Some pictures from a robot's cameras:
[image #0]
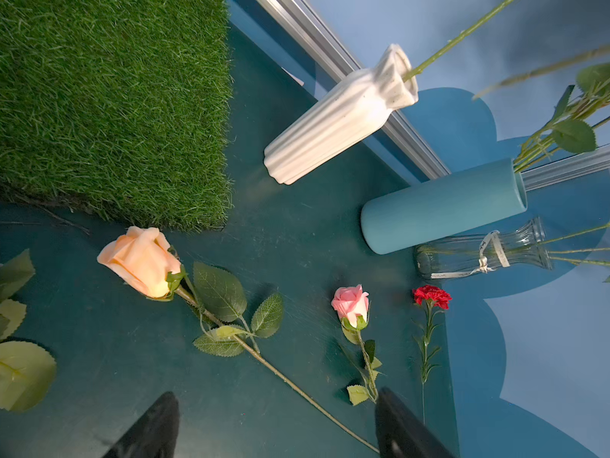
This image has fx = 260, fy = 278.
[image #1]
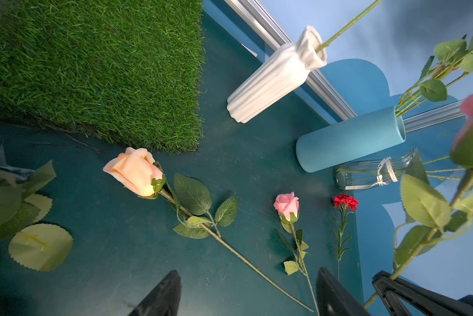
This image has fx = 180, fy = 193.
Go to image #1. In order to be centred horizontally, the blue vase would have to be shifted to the left.
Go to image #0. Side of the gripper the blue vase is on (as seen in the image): right
